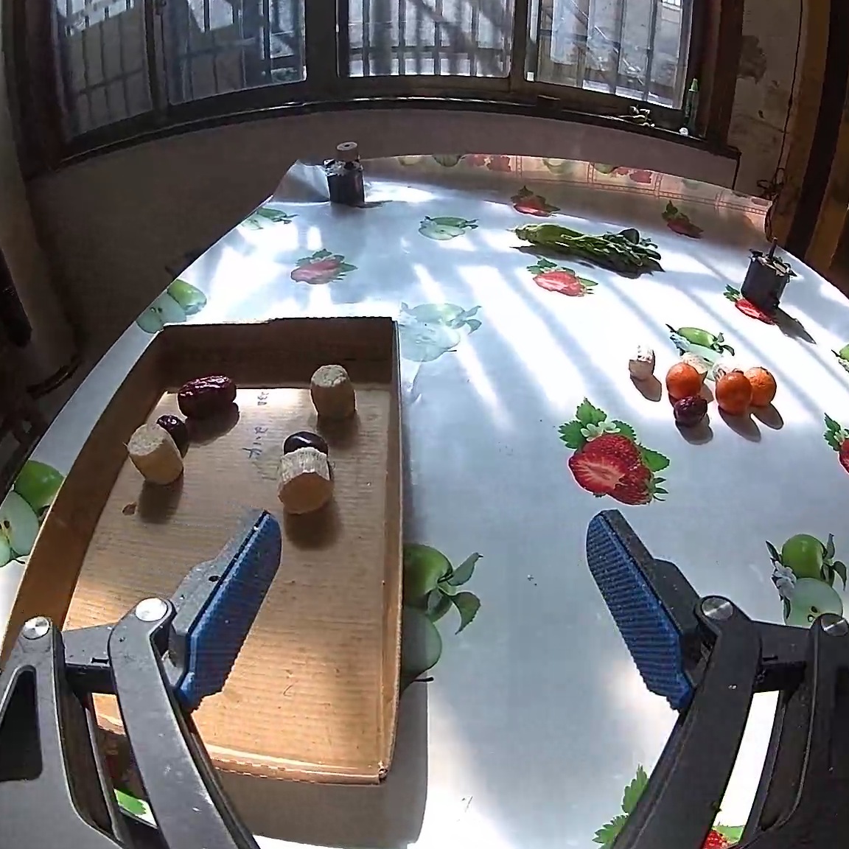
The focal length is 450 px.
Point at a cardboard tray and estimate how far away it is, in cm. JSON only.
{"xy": [307, 704], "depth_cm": 16.3}
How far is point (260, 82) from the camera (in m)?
1.21
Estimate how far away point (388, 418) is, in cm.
30.4
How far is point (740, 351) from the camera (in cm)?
38.8
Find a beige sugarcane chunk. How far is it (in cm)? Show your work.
Location: (307, 484)
Edges: (279, 480), (332, 480)
Size in the image = 332 - 279 = 53 px
True size ~ 2.8 cm
Distance from the camera = focal length * true size / size in the image = 450 * 2.8 / 53 = 23.8 cm
